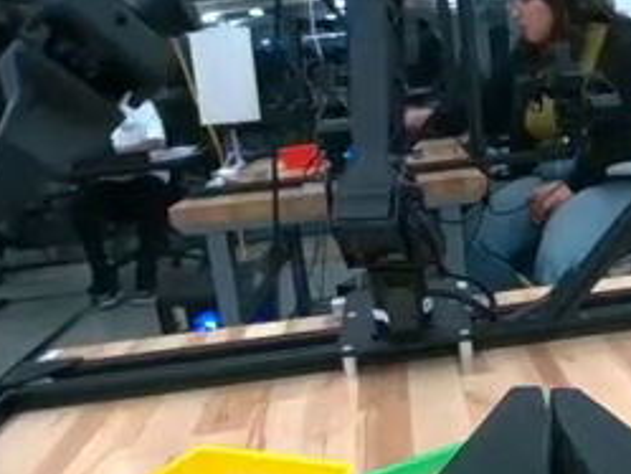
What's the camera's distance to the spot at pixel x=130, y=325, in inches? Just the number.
152
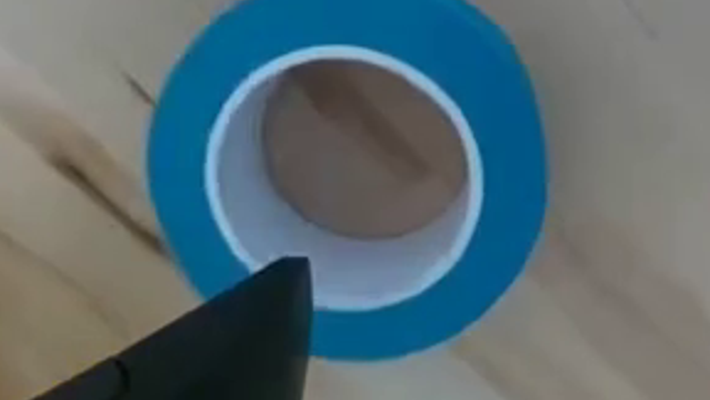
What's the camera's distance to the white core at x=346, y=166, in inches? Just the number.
6
